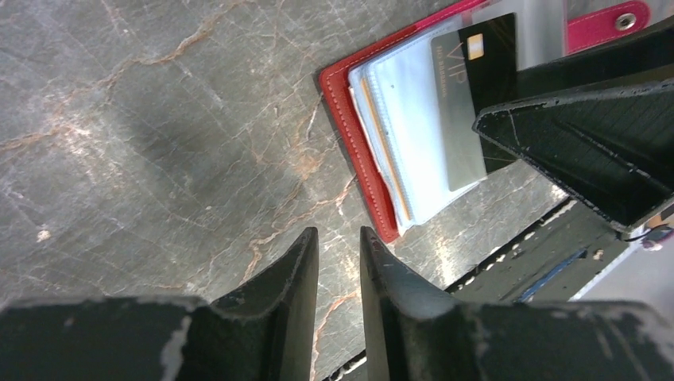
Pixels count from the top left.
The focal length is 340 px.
Q1. What is the depth value of point column 111, row 148? Tell me briefly.
A1. The camera is 5.0 inches from point column 111, row 148.

Q2. How far away does point column 123, row 17 sit from the point where this was shot? Tell me briefly.
A2. That's 4.6 inches.

Q3. Give the depth of point column 327, row 259 relative to the camera. Tell me briefly.
A3. 7.5 inches from the camera.

Q4. What's the z-distance of point column 290, row 281 from the camera? Tell me briefly.
A4. 3.5 inches from the camera.

Q5. Relative to the camera, is point column 36, row 354 farther off than point column 114, row 186? Return a boolean.
A5. false

Q6. Tell me how far into the scene point column 486, row 238 sits, measured from the camera. Tell me briefly.
A6. Point column 486, row 238 sits about 9.9 inches away.

Q7. Roughly how far is point column 290, row 281 from point column 327, row 259 in the actual scene? Tell me briefly.
A7. I'd say 4.0 inches.

